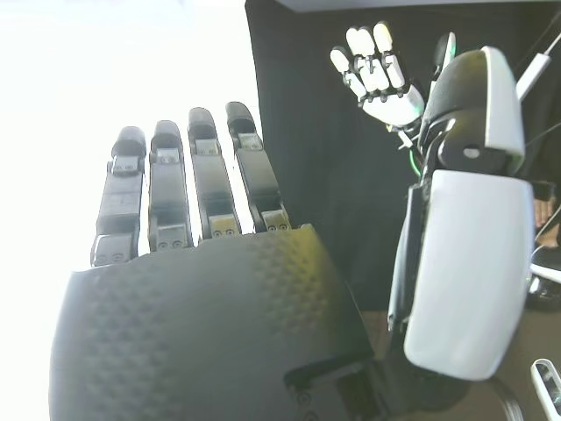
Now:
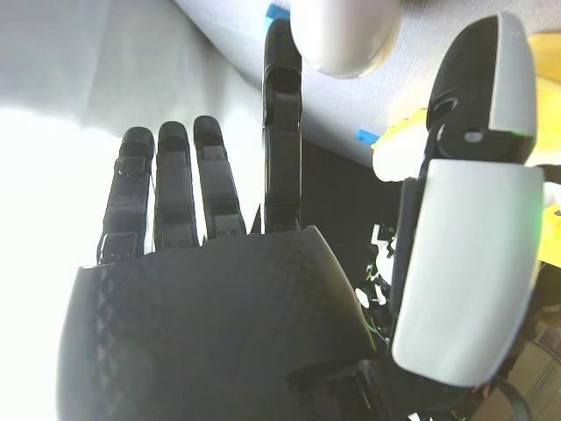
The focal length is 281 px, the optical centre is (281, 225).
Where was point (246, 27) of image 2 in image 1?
out of view
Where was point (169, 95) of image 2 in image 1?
out of view
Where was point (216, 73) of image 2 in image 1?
out of view
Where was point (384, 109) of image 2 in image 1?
out of view
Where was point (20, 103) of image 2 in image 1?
out of view
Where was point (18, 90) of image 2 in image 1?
out of view
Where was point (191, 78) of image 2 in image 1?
out of view
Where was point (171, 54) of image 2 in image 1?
out of view
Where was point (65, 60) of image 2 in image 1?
out of view
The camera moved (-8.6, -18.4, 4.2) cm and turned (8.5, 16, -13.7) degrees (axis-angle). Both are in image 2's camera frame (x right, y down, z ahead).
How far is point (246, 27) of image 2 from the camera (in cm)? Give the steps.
Match in image 1: out of view, so can't triangulate
Depth by eye ≈ 23.7 cm
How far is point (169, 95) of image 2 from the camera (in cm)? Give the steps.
Match in image 1: out of view, so can't triangulate
Depth by eye ≈ 32.0 cm
